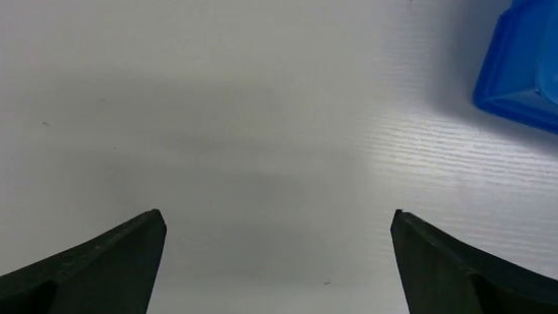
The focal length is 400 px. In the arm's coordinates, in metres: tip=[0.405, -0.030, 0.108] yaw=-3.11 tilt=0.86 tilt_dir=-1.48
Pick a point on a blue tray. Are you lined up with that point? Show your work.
Blue tray: pixel (547, 77)
Spot straight below the gripper: (293, 196)
Offset right in the picture ≈ 0.103 m
Offset up in the picture ≈ 0.052 m
Picture right, in the arm's axes = (cos(yaw), sin(yaw)) = (cos(-3.11), sin(-3.11)) = (-1.000, -0.032)
Picture up, in the arm's axes = (-sin(yaw), cos(yaw)) = (0.032, -1.000)
Move = offset right · picture right + offset up · picture up = 0.103 · (-1.000, -0.032) + 0.052 · (0.032, -1.000) = (-0.101, -0.055) m
Target = tip + move = (0.405, -0.030) + (-0.101, -0.055) = (0.304, -0.085) m
Distance to move = √((-0.101)² + (-0.055)²) = 0.115 m
Lined up (within 0.02 m)? 0.115 ≥ 0.02, so no
